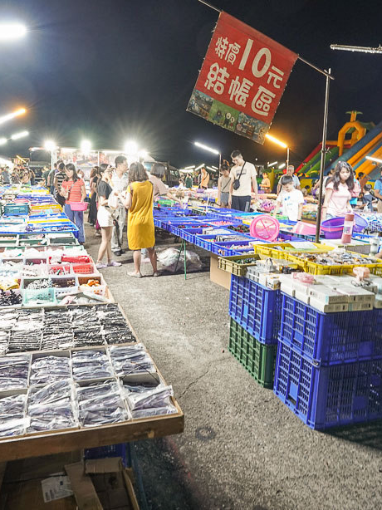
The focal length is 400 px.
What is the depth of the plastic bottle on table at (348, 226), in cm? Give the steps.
Edges: (350, 212), (345, 244)
True span ≈ 34.8 cm
Apparent span = √((350 - 345)² + (244 - 212)²) = 32 px
Distance = focal length · true span / apparent span = 400 · 34.8 / 32 = 435.0 cm
